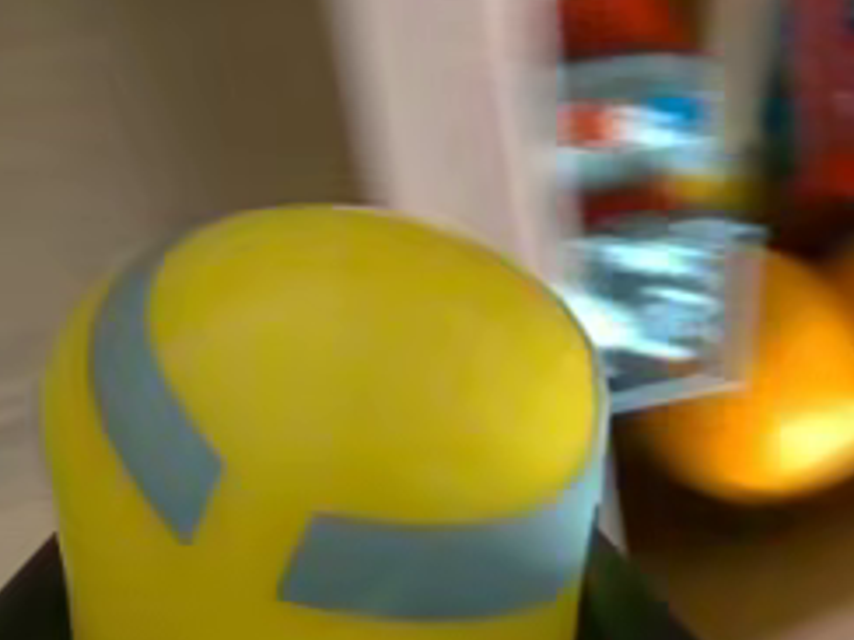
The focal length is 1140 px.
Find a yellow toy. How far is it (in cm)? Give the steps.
Location: (327, 407)
Edge pixels: (57, 501), (596, 501)
Size in pixels = 596 - 57 = 539 px
Real size ≈ 4.0 cm
Depth = focal length * real size / size in pixels = 1140 * 4.0 / 539 = 8.5 cm
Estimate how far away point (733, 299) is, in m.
0.257
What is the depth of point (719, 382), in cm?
28.3
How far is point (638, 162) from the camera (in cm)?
24.6
